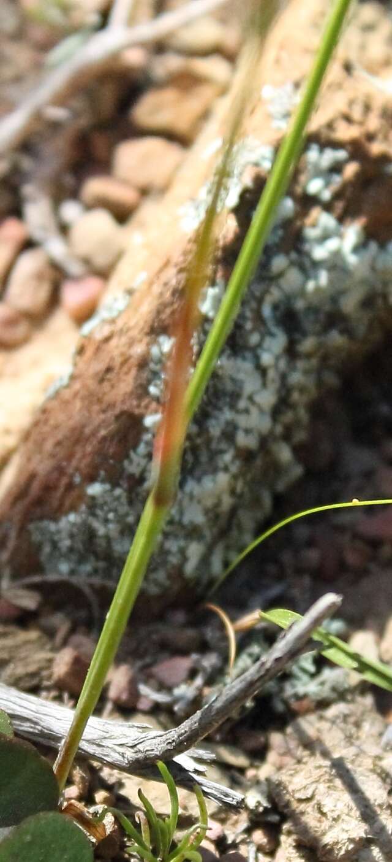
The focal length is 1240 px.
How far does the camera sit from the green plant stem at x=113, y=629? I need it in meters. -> around 0.158 m
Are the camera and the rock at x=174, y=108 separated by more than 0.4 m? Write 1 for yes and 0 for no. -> 0
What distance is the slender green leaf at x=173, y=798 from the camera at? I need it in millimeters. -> around 172 mm
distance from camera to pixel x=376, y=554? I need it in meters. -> around 0.237 m
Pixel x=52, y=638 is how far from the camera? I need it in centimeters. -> around 21.7 cm
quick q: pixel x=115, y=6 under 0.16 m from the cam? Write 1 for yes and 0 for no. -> 0
